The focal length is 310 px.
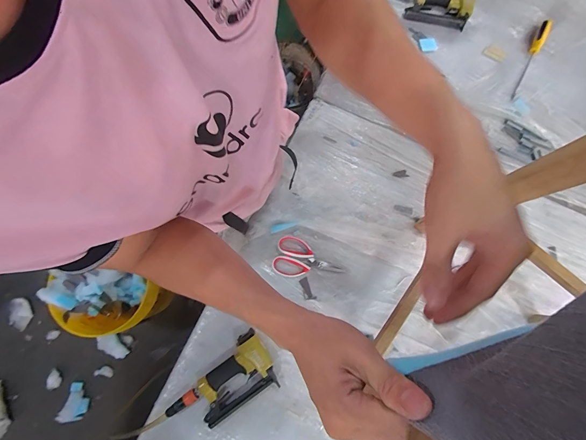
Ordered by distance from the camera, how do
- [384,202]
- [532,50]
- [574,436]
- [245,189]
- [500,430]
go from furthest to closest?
1. [532,50]
2. [384,202]
3. [245,189]
4. [500,430]
5. [574,436]

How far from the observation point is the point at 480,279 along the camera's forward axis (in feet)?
0.755

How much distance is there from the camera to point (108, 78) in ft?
0.601

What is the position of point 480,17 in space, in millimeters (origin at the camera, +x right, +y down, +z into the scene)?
(585, -632, 977)

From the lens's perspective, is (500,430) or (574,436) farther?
(500,430)

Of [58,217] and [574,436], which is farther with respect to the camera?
[58,217]

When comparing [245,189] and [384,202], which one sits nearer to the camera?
[245,189]

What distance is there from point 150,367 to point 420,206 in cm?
119.8

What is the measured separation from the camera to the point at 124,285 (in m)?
1.087

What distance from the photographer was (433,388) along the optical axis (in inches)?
8.48

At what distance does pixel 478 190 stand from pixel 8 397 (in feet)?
5.957

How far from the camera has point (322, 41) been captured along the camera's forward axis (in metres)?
0.324

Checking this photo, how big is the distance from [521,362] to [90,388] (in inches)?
61.90

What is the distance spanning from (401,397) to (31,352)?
164.3cm

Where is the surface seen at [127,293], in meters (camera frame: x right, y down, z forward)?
(-0.593, 0.264, 1.121)

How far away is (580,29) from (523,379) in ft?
4.108

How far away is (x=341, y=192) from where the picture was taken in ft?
2.699

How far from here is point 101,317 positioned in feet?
3.720

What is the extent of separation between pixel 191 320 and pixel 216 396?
2.097 ft

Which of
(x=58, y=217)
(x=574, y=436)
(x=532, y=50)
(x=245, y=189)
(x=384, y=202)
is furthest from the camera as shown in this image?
(x=532, y=50)

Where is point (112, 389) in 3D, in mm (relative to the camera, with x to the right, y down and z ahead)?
(-725, 682, 1260)

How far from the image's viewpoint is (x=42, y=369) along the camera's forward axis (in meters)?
1.282

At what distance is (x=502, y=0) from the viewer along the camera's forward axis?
3.217 feet
